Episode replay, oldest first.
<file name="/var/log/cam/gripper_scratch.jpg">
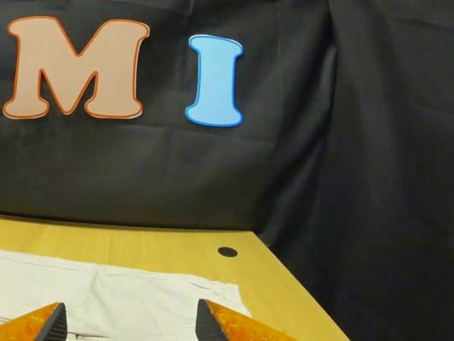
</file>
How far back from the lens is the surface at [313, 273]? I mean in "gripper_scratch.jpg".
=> 87.7 centimeters
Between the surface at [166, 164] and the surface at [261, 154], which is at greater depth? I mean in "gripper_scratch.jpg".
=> the surface at [261, 154]
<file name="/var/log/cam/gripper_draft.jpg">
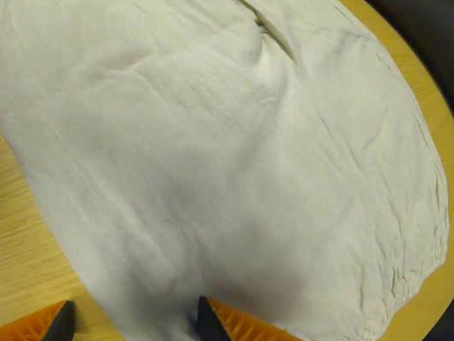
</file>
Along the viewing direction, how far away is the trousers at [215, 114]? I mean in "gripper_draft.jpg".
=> 17.2 centimeters
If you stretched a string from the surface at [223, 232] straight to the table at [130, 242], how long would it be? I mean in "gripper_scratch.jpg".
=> 29.0 centimeters
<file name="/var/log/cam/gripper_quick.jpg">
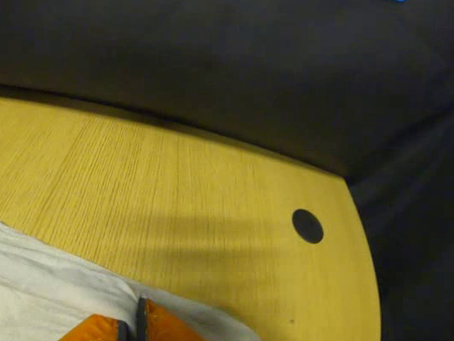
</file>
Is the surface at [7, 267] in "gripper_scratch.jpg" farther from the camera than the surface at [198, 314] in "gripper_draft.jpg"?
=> yes
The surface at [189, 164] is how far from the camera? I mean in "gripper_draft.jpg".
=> 15.9 centimeters
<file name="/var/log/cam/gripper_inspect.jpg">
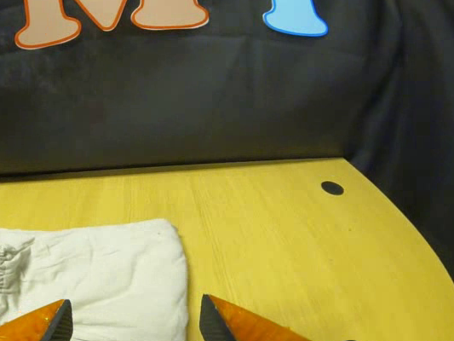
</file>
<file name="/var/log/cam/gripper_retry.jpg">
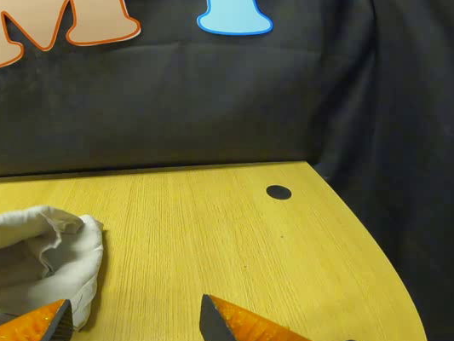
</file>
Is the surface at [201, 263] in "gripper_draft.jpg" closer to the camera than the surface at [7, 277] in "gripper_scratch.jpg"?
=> yes
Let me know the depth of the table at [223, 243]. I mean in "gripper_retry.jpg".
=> 44.7 centimeters
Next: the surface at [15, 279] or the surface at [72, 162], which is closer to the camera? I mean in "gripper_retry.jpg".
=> the surface at [15, 279]
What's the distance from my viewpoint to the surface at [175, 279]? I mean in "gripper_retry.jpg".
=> 36.4 centimeters
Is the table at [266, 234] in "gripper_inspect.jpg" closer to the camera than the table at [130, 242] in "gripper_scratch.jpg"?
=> yes
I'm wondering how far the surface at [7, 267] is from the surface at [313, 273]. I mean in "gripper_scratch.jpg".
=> 91.2 centimeters
